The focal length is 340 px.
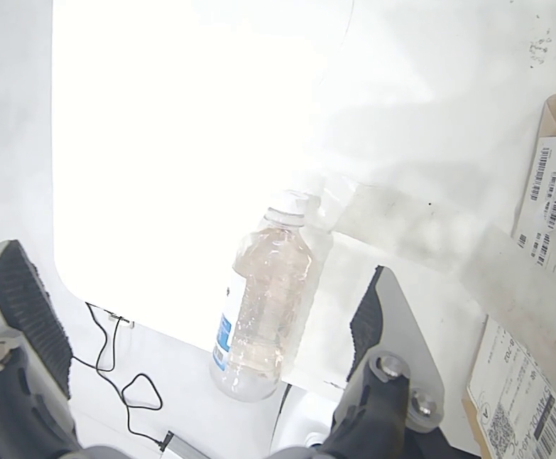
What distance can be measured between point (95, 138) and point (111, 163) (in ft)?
0.103

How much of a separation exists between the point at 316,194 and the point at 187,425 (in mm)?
1178

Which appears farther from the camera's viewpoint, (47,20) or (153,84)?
(47,20)

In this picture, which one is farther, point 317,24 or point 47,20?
point 47,20

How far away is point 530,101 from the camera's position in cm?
25.5

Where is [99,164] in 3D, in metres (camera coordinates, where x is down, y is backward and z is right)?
(-0.070, -0.329, -0.184)

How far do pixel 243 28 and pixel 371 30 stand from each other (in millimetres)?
95

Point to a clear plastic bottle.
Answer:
(266, 308)

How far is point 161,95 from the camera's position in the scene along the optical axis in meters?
0.301

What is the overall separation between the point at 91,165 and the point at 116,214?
57mm

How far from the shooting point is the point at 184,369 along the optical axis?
1.099 metres

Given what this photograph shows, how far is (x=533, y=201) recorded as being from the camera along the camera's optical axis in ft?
0.826

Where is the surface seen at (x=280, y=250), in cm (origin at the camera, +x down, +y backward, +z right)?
(1.7, -28.5, 0.2)

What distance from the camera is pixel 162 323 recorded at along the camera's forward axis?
359 mm

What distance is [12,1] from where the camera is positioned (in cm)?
94.2

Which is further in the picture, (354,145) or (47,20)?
(47,20)

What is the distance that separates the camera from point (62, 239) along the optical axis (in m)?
0.362

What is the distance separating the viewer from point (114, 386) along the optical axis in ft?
3.840
